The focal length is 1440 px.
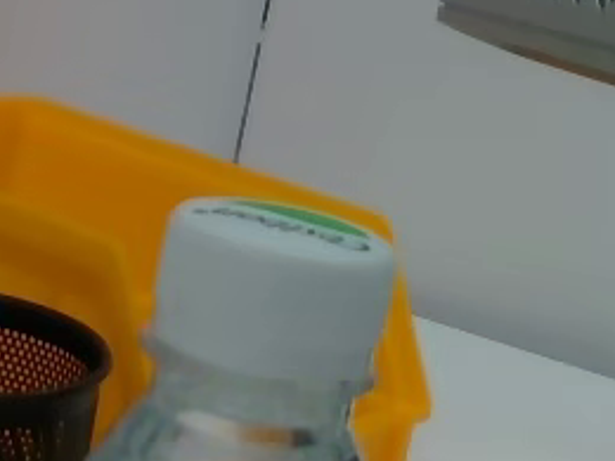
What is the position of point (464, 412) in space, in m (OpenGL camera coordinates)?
(0.077, -0.089, -0.703)

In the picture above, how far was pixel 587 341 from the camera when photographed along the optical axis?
87.3 cm

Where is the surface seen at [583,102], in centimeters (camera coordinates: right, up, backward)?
(16.4, 7.6, -84.8)

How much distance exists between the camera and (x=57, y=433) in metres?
0.335

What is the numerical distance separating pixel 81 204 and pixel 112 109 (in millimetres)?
197

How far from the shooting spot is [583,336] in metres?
0.873

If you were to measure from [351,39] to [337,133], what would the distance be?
0.198 feet

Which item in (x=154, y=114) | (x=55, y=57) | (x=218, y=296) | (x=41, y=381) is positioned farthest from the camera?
(x=154, y=114)

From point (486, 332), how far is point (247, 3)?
0.251 meters

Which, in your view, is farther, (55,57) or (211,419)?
(55,57)

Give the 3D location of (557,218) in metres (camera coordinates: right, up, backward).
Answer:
(0.151, 0.007, -0.865)

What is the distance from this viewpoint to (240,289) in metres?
0.185

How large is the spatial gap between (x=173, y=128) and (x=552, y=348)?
0.874 feet

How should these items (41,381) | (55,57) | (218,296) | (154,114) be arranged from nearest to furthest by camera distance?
(218,296) → (41,381) → (55,57) → (154,114)

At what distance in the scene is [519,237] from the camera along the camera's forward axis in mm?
875

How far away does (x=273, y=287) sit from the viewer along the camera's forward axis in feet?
0.606

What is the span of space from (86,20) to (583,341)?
1.187 ft

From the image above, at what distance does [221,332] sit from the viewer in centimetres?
18.7

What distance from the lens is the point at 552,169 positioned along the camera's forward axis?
0.861 m

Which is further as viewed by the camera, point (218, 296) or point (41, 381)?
point (41, 381)

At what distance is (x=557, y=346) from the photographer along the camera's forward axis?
87.9 cm

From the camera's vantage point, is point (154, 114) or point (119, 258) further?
point (154, 114)

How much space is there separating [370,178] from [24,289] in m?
0.488
